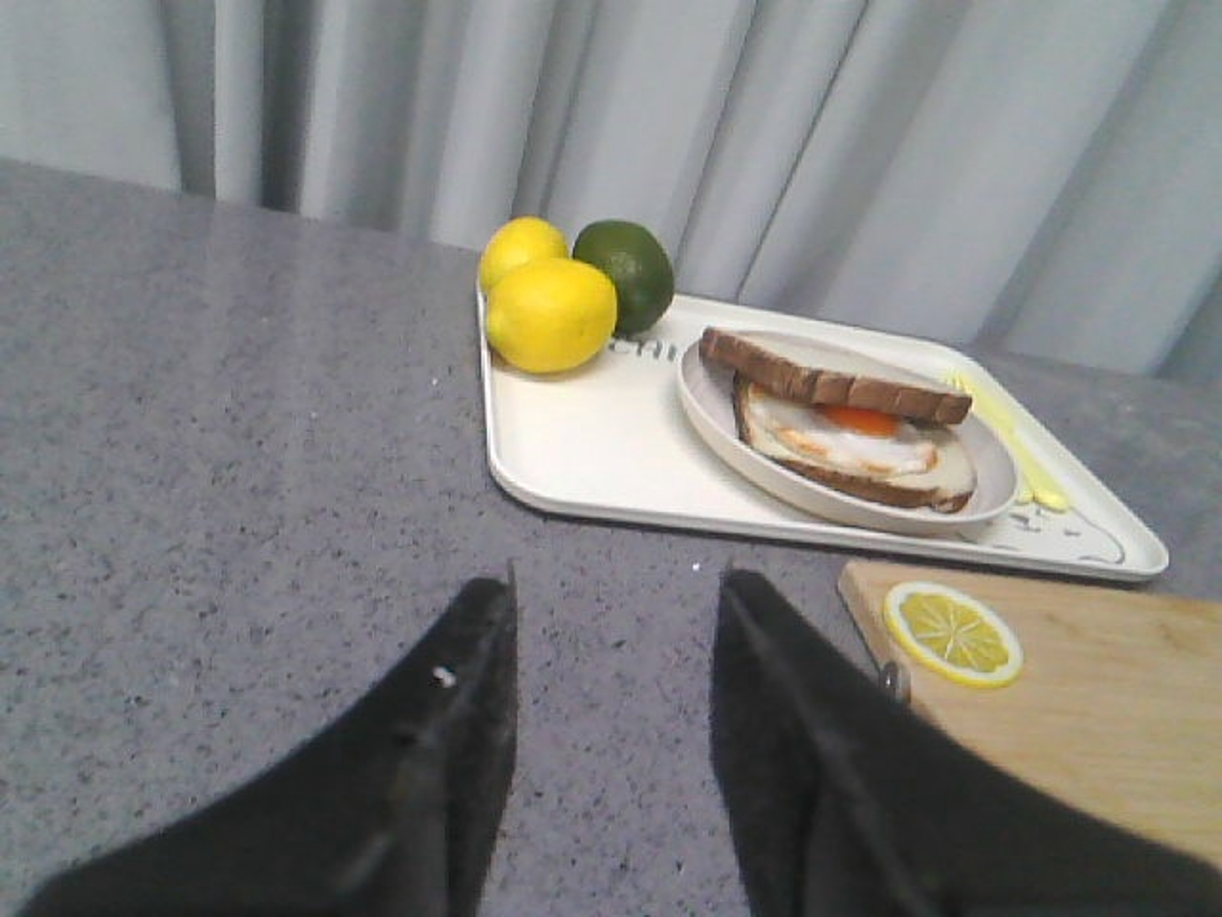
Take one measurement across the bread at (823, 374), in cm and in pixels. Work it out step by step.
Actual span ≈ 15.5 cm
Endpoints: (699, 347), (969, 407)
Span in the image = sqrt((969 - 699)^2 + (407 - 347)^2) = 277 px
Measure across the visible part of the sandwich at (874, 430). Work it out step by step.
Actual span ≈ 14.4 cm
Endpoints: (733, 381), (972, 465)
Span in the image = sqrt((972 - 733)^2 + (465 - 381)^2) = 253 px
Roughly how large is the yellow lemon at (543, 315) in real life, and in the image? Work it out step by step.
Actual span ≈ 7.3 cm
Endpoints: (487, 315), (615, 315)
Span in the image = 615 - 487 = 128 px
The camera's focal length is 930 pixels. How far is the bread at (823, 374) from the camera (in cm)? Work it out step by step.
Distance = focal length * actual span / span in the image = 930 * 15.5 / 277 = 52.0 cm
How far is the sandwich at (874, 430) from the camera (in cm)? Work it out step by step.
Distance = focal length * actual span / span in the image = 930 * 14.4 / 253 = 52.9 cm
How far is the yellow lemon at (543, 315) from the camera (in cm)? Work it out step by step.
Distance = focal length * actual span / span in the image = 930 * 7.3 / 128 = 53.0 cm
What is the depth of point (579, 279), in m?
0.521
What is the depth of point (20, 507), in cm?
35.2
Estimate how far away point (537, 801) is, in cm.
29.9
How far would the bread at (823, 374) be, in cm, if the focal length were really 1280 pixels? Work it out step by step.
Distance = focal length * actual span / span in the image = 1280 * 15.5 / 277 = 71.6 cm
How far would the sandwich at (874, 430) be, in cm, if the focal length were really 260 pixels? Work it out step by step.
Distance = focal length * actual span / span in the image = 260 * 14.4 / 253 = 14.8 cm
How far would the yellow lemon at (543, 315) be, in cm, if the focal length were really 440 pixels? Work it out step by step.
Distance = focal length * actual span / span in the image = 440 * 7.3 / 128 = 25.1 cm
